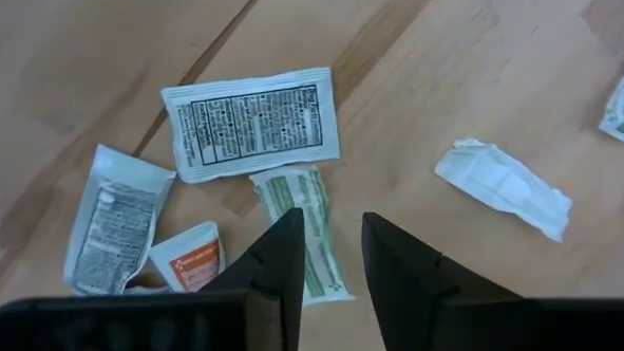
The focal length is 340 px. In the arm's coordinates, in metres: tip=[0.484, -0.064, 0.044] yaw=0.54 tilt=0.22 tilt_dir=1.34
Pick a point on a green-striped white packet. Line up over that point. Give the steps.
Green-striped white packet: pixel (289, 187)
Going straight down, the gripper lands at: (324, 207)
Offset right in the image: about -0.012 m
Offset up in the image: about 0.009 m
Image right, in the arm's axes = (cos(yaw), sin(yaw)) = (cos(0.54), sin(0.54)) = (0.858, 0.514)
Image up, in the arm's axes = (-sin(yaw), cos(yaw)) = (-0.514, 0.858)
Move = offset right * image right + offset up * image up = -0.012 * (0.858, 0.514) + 0.009 * (-0.514, 0.858) = (-0.015, 0.002) m
Goal = tip + move = (0.484, -0.064) + (-0.015, 0.002) = (0.469, -0.062) m
Distance to move = sqrt((-0.015)^2 + 0.002^2) = 0.015 m
Lined up before moving (within 0.02 m)? 0.015 < 0.02, so yes
